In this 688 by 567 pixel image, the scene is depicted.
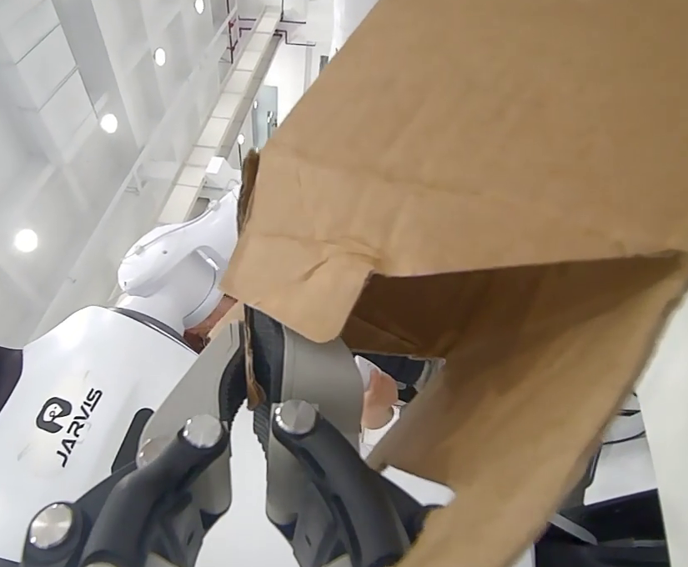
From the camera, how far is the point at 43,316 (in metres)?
3.86

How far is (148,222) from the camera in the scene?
208.99 inches

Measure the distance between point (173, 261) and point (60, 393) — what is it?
22.5 cm

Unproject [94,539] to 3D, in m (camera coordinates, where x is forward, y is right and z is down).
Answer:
(0.054, -0.040, 0.041)

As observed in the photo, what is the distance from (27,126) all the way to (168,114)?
2.11m

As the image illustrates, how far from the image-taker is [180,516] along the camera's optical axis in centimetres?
7.0

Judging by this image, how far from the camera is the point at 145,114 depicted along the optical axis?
5.06 m

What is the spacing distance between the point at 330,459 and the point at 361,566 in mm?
20

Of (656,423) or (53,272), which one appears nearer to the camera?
(656,423)

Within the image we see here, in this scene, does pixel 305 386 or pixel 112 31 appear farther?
pixel 112 31

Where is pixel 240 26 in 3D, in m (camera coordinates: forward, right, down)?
(6.792, -1.766, -4.395)

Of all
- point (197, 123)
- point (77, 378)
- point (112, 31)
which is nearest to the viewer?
point (77, 378)

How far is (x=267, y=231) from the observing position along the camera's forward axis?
3.76 inches

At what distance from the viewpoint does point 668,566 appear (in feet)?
1.97

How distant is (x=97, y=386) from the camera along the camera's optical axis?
33.7cm

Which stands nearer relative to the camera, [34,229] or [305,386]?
[305,386]

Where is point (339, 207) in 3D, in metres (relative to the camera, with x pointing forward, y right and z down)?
(0.092, -0.002, -0.017)

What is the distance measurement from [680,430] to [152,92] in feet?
20.13

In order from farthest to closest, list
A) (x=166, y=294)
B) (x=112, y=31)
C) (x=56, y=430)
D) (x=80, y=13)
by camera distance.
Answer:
(x=112, y=31) → (x=80, y=13) → (x=166, y=294) → (x=56, y=430)

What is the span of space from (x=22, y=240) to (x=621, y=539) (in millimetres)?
4902

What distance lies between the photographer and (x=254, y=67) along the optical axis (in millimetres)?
6456

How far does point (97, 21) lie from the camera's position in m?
3.81
